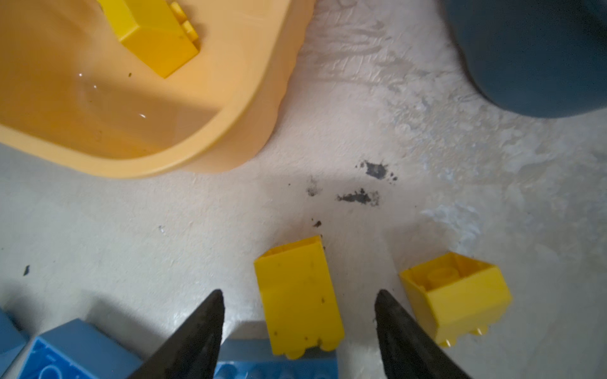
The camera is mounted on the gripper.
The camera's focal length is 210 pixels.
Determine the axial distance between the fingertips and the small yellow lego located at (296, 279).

0.5 cm

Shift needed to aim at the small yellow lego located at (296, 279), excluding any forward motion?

Left: 0.1 cm; up: 1.1 cm

